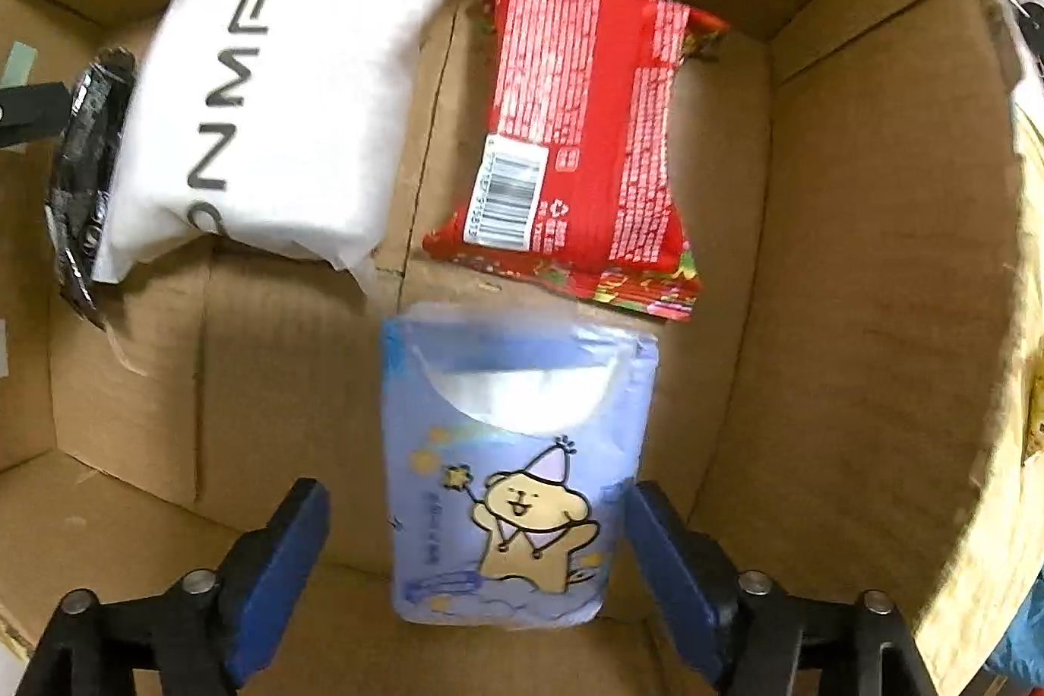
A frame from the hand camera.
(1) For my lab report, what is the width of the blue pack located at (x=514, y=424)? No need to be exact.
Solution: About 2 inches.
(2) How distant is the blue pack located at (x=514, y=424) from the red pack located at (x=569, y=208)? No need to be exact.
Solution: About 2 inches.
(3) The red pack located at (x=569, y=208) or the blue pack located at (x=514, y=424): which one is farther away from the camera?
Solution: The red pack.
